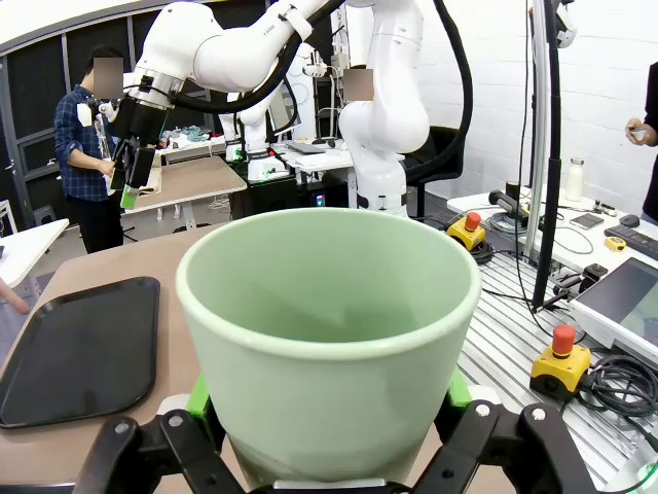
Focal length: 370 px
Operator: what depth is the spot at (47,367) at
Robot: 0.411 metres
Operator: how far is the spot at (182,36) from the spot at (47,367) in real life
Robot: 0.527 metres
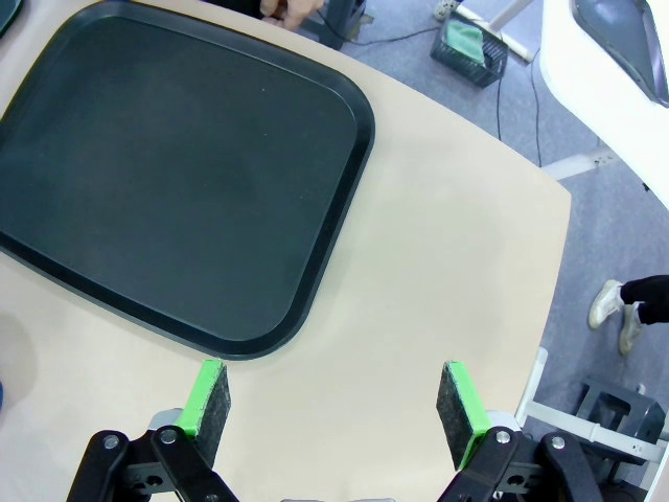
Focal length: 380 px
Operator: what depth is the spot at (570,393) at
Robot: 1.435 metres
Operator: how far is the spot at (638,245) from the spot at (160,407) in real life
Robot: 2.289 metres
